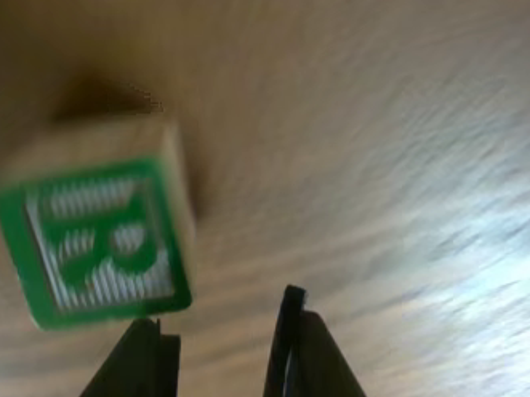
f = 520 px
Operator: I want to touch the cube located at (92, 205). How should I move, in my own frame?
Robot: left by 1.6 centimetres / up by 2.9 centimetres / forward by 0.2 centimetres
